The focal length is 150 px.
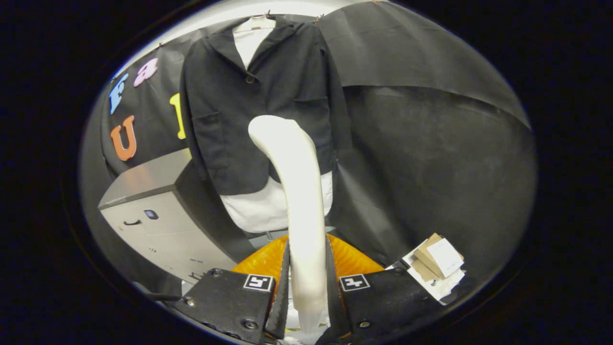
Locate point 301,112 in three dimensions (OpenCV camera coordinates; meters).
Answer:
(-0.022, -0.179, 0.355)

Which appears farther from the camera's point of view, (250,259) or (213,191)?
(213,191)

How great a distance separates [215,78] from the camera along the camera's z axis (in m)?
0.235

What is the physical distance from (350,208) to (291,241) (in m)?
0.962

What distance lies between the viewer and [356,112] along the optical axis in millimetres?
653

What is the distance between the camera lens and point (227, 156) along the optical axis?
337 millimetres

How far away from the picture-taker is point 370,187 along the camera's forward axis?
784mm

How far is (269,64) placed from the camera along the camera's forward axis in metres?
0.270

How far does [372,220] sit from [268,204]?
0.696 m

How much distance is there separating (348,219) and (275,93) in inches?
40.93

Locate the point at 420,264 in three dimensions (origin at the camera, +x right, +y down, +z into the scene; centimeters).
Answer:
(47.5, 44.2, 41.6)

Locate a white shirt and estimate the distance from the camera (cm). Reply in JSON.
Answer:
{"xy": [261, 208], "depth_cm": 42.3}

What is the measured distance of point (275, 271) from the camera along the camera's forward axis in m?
0.079

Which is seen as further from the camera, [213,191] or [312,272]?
[213,191]

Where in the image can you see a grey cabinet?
[153, 215]

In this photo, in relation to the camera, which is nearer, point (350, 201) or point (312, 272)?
point (312, 272)

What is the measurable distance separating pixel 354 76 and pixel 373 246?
3.894ft

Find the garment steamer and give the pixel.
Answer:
(299,201)

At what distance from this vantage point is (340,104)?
0.395 metres

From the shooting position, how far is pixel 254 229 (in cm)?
44.8

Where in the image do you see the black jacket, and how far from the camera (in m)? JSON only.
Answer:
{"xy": [261, 105], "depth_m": 0.315}
